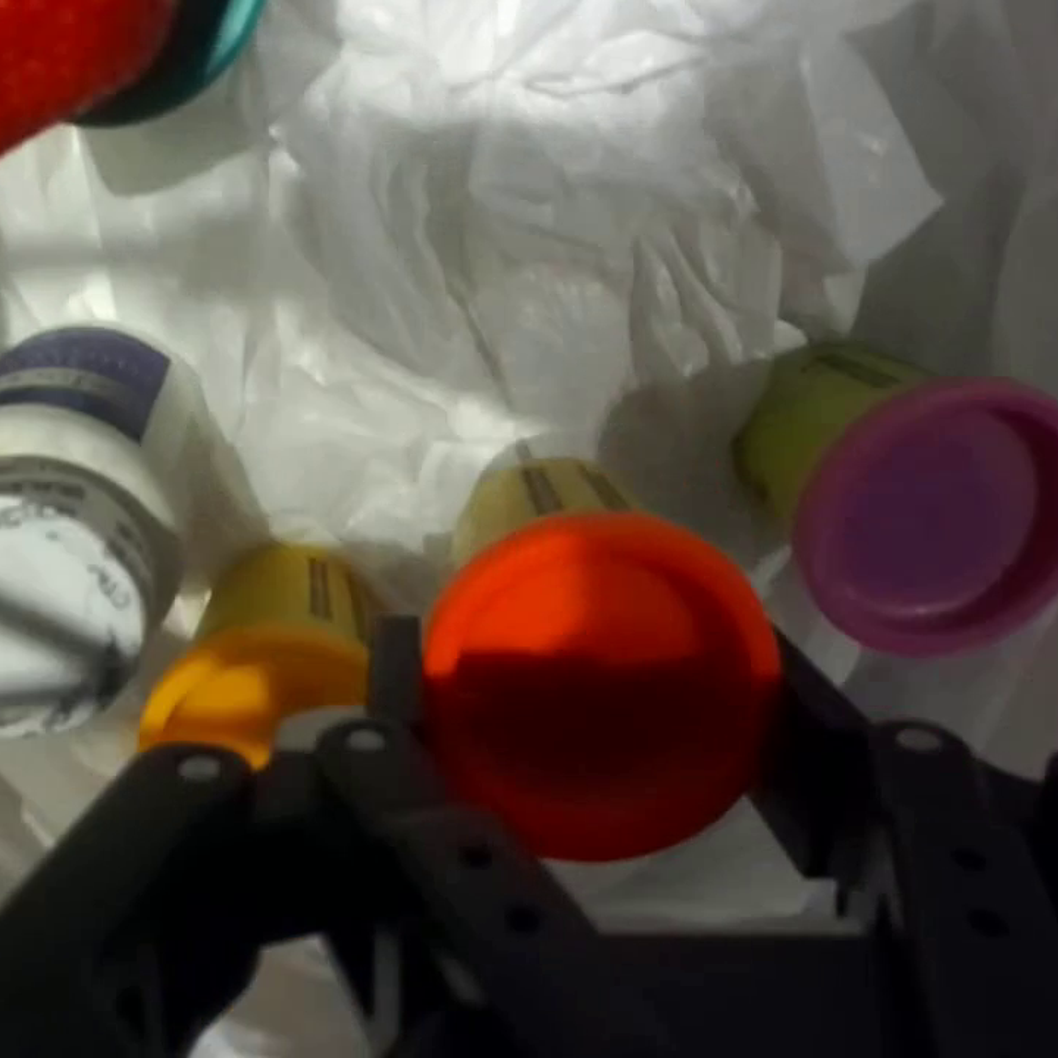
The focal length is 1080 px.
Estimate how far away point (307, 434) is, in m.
0.217
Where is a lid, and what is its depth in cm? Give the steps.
Pixel: (603, 678)
Opposite edges: (423, 687), (778, 687)
Size in the image = 778 - 423 = 355 px
True size ≈ 4.8 cm
Depth = focal length · true size / size in the image = 1080 · 4.8 / 355 = 14.6 cm
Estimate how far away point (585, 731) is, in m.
0.147
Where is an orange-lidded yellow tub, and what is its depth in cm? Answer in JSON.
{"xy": [265, 648], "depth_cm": 19.1}
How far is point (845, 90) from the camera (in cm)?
18.8
